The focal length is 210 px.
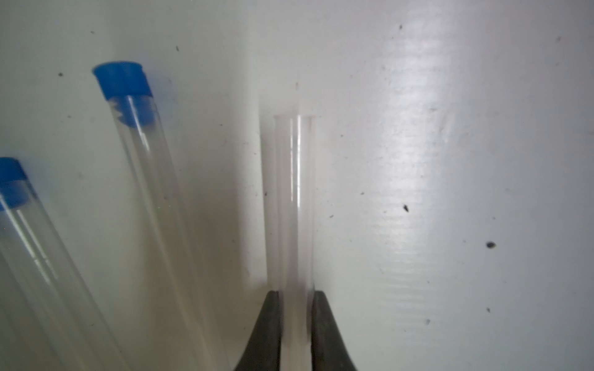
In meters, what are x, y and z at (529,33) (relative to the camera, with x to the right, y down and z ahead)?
(0.083, -0.051, 0.074)

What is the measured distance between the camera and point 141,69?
84 millimetres

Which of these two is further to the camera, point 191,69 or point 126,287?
point 126,287

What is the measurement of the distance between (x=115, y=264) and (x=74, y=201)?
0.035m

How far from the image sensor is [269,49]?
0.268ft

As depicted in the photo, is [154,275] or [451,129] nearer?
[451,129]

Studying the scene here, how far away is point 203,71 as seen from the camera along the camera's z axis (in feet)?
0.280

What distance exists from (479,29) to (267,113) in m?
0.083

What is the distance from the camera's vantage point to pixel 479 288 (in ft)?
0.310

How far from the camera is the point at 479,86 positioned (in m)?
0.078

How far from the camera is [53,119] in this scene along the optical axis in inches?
3.71

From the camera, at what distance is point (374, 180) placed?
89mm

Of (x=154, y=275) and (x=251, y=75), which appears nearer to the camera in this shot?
(x=251, y=75)

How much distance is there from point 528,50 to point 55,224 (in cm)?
21.9

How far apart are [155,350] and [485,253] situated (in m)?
0.175

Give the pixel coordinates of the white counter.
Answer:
(450, 160)

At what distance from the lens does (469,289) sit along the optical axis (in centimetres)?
9.5

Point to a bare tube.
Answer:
[293, 199]

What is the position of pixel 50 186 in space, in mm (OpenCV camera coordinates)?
(-120, 1, 101)
